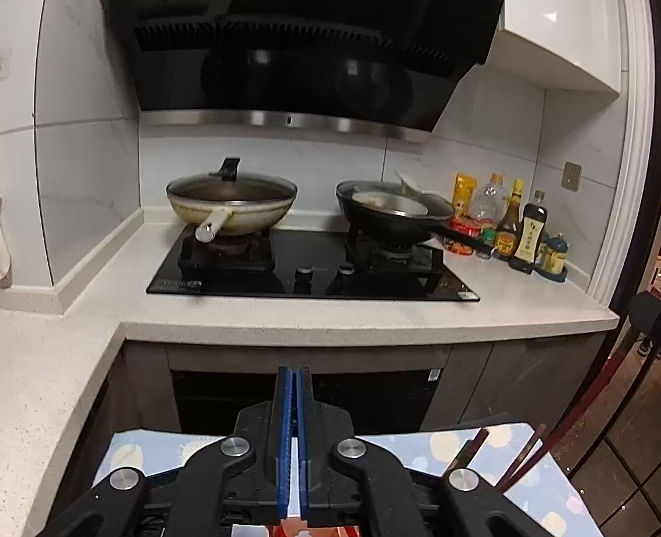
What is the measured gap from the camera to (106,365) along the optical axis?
0.49 m

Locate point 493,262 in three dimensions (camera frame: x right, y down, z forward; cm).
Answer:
(54.9, -2.5, 111.7)

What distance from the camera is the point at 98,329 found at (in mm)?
525

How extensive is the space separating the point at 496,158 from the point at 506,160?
50 millimetres

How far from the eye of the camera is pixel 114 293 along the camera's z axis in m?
0.64

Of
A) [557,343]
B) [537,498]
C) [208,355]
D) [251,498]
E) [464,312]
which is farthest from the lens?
[557,343]

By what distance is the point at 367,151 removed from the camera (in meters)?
1.12

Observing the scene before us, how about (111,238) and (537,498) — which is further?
(111,238)

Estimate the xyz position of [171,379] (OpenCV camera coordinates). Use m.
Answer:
(-0.318, 0.224, 0.651)

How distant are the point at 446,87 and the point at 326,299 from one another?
0.70m

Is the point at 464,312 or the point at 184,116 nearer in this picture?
the point at 464,312

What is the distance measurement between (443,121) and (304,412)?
1228mm

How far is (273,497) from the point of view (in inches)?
2.52

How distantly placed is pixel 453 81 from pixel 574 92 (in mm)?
559

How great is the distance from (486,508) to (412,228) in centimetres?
80.2

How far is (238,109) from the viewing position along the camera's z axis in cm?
93.3

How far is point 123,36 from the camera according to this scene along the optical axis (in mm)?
626

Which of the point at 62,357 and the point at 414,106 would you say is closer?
the point at 62,357

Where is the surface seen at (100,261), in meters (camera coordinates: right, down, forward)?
(-0.538, -0.021, 0.719)

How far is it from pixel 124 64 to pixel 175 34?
19.9cm

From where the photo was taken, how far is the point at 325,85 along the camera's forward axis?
89.7cm

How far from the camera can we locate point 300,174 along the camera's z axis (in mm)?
1110

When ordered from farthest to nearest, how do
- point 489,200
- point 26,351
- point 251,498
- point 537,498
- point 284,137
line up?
point 489,200 > point 284,137 > point 26,351 > point 537,498 > point 251,498
